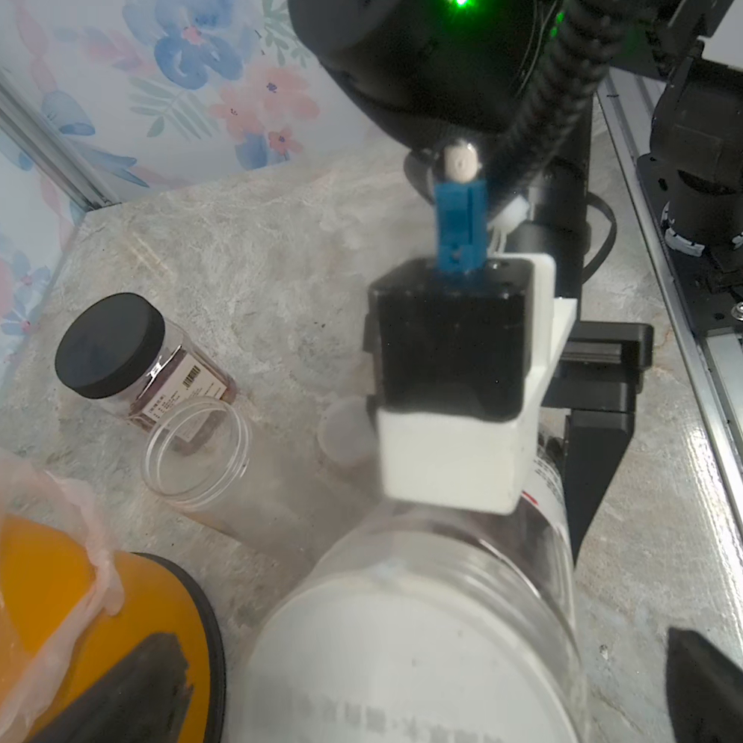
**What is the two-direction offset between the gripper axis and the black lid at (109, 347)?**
Move the gripper 9.6 in left and 2.9 in down.

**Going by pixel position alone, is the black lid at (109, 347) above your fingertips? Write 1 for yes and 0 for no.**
1.

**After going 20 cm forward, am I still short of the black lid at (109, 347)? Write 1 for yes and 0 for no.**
1

